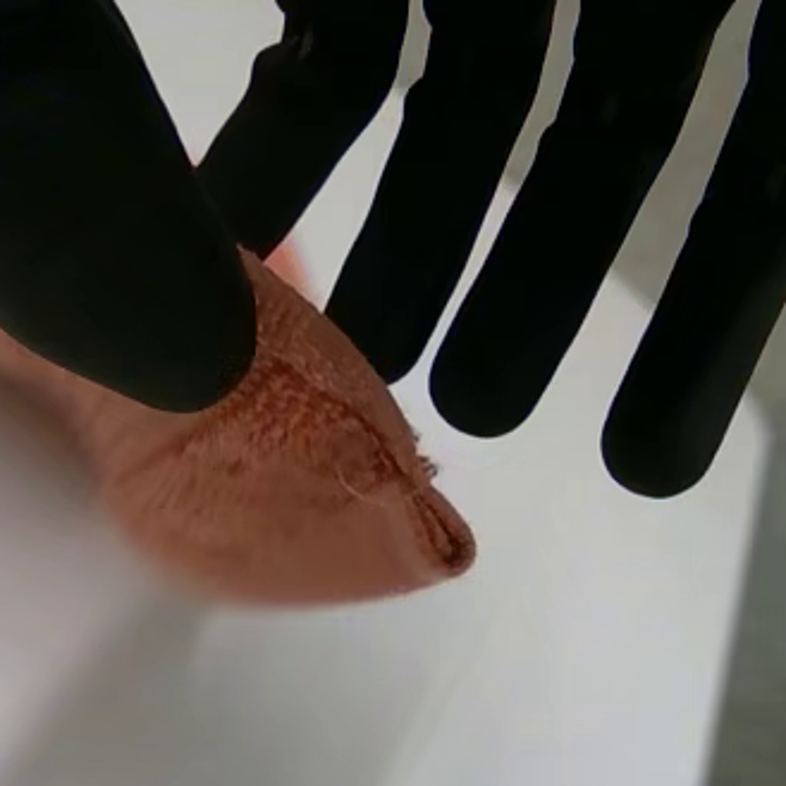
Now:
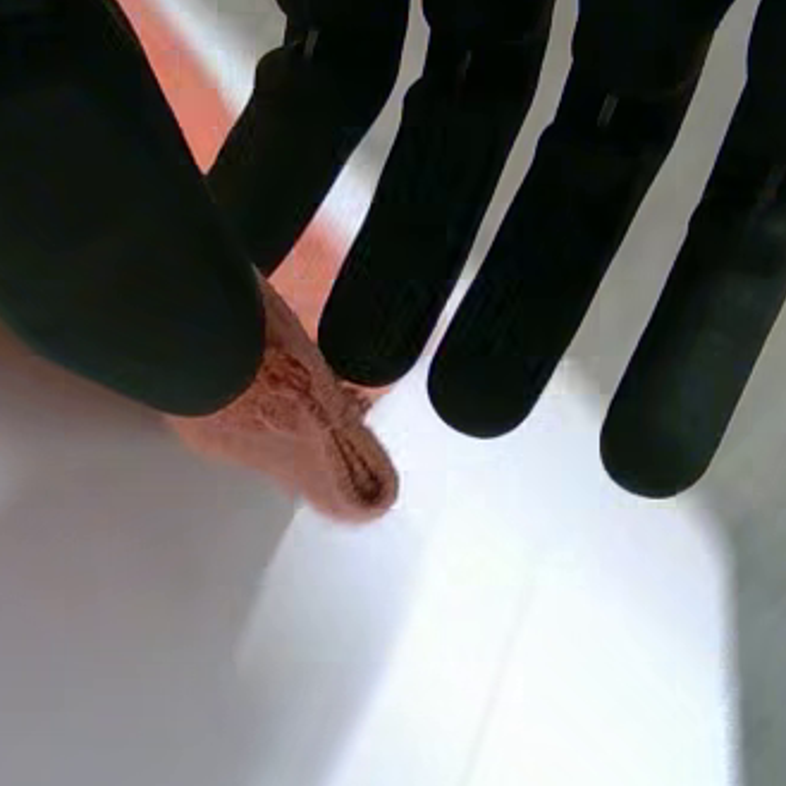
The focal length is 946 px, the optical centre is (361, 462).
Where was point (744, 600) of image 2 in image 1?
out of view
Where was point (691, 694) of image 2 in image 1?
[698, 536]
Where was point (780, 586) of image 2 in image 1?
out of view
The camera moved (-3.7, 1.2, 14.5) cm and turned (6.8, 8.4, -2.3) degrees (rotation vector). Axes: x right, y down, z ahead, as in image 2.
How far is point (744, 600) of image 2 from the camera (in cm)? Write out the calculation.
Same point in image 1: out of view, so can't triangulate
Depth ≈ 68.1 cm
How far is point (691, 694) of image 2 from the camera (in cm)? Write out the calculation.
Same point in image 1: (698, 536)
Lens distortion: small
With the camera's turn undone = (698, 536) rotated by (-6.8, -8.4, 2.3) degrees = (547, 656)
Disparity in x = 547 − 691 = -144 px
Pixels from centre = 547 − 361 = 186 px
Depth = (focal length × move right − pixels from centre × move ahead) ÷ disparity = (946 × (-3.7) − 186 × 14.5) ÷ (-144) = (-3500.2 − 2697) ÷ (-144) = -6197.2 ÷ (-144) = 43.0 cm
